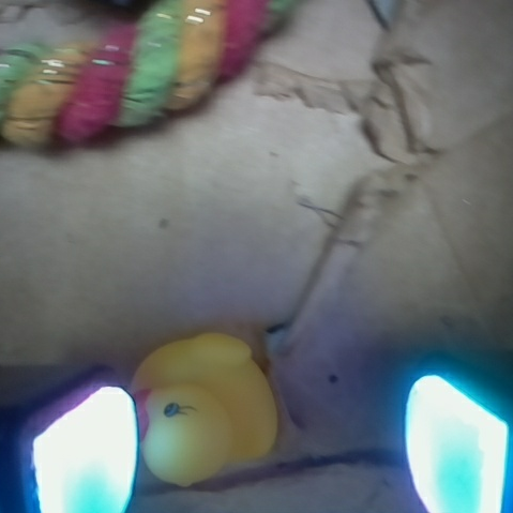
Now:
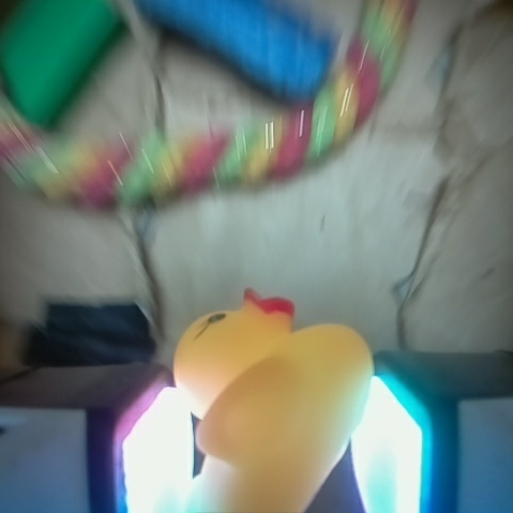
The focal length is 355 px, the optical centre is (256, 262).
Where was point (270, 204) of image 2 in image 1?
[74, 177]
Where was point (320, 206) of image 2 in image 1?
[159, 192]
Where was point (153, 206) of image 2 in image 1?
out of view
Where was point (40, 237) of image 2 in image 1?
out of view
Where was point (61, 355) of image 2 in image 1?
out of view
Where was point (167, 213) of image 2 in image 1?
out of view
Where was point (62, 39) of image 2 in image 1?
out of view
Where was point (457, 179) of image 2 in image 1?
[385, 180]
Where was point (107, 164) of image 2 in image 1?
out of view
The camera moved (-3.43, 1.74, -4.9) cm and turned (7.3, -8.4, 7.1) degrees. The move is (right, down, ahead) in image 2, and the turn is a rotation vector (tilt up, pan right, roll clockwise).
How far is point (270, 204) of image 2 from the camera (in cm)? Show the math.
Match in image 1: (74, 177)
Lens distortion: small
Without the rotation = (74, 177) rotated by (-7.3, 8.4, -7.1) degrees = (132, 245)
Shift in x = 132 - 270 = -138 px
Pixels from centre = 132 - 256 = -124 px
Depth = (focal length × move right - pixels from centre × move ahead) / shift = (355 × (-3.43) - (-124) × (-4.9)) / (-138) = (-1217.65 - 607.6) / (-138) = -1825.25 / (-138) = 13.2 cm
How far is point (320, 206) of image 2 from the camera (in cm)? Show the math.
Match in image 1: (159, 192)
Lens distortion: small
Without the rotation = (159, 192) rotated by (-7.3, 8.4, -7.1) degrees = (209, 248)
Shift in x = 209 - 320 = -111 px
Pixels from centre = 209 - 256 = -47 px
Depth = (focal length × move right - pixels from centre × move ahead) / shift = (355 × (-3.43) - (-47) × (-4.9)) / (-111) = (-1217.65 - 230.3) / (-111) = -1447.95 / (-111) = 13.0 cm
